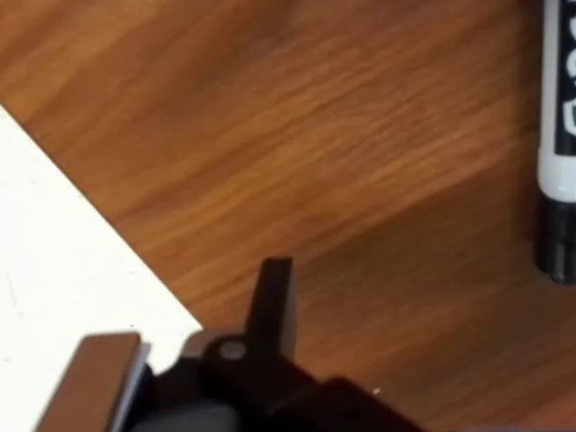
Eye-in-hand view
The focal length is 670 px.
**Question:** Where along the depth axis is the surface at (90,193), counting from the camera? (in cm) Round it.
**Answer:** 21 centimeters

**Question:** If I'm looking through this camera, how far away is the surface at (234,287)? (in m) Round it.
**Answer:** 0.22 meters

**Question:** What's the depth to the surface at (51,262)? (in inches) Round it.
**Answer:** 46 inches

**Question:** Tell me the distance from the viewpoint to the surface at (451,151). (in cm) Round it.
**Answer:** 19 centimeters

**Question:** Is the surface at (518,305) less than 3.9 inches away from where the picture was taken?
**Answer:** no

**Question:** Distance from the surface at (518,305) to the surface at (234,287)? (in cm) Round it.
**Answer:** 9 centimeters

